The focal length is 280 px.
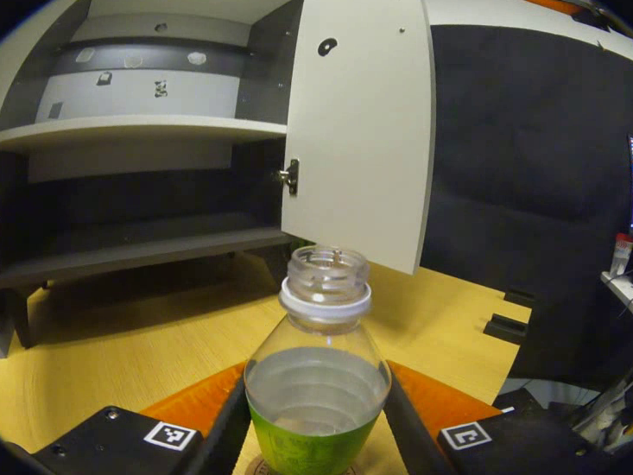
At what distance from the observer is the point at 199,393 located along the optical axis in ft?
0.312

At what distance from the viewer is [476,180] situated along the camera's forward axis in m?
1.023

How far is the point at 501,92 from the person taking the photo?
97.5 centimetres

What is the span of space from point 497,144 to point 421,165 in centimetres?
116.7

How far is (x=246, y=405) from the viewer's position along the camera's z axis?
0.104 meters

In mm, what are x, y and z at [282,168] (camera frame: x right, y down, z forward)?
(-56, -130, 443)

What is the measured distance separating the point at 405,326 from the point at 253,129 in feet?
1.364

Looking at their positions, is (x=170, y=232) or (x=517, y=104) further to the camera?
(x=517, y=104)

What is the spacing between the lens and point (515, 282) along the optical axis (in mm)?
1045

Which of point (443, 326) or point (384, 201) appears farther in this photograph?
point (443, 326)

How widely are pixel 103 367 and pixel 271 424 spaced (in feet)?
1.061

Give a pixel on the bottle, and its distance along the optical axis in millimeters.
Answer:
(317,389), 93 millimeters

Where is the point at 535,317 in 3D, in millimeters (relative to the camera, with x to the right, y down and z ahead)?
(972, 388, 887)

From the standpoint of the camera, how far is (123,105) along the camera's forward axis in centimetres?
42.0

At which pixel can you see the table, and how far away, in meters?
[111,356], 0.271 meters

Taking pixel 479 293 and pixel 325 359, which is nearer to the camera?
pixel 325 359

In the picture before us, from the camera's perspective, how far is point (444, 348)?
13.22 inches

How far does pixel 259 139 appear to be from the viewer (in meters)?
0.487

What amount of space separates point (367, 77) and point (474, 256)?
109.5cm
